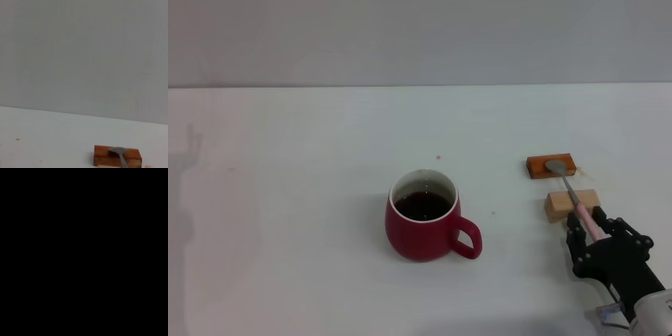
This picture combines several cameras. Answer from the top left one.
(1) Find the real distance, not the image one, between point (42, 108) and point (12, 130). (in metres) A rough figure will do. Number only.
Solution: 0.13
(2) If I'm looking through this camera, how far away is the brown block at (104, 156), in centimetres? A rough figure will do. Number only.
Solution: 27
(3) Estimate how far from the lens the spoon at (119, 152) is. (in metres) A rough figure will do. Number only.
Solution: 0.27
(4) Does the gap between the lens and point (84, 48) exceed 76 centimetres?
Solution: nope
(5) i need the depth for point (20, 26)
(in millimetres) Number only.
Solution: 451
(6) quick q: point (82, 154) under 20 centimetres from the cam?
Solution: nope
